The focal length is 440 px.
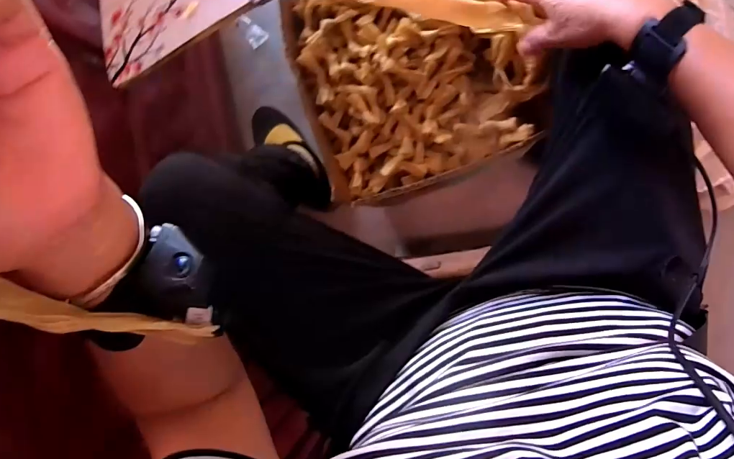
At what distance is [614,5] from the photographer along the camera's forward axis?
260 millimetres

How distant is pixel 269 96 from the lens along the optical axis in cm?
89.2

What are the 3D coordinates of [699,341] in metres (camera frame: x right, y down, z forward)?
(0.289, 0.114, 0.307)

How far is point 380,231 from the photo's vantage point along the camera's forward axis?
81.0 cm

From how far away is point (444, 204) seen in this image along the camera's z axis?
80.3cm

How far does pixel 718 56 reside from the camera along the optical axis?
20.6 cm

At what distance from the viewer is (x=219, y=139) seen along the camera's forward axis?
83.3cm

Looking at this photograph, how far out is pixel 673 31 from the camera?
22.5cm

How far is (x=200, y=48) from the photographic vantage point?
79.9 centimetres

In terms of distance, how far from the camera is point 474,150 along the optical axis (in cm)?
54.9
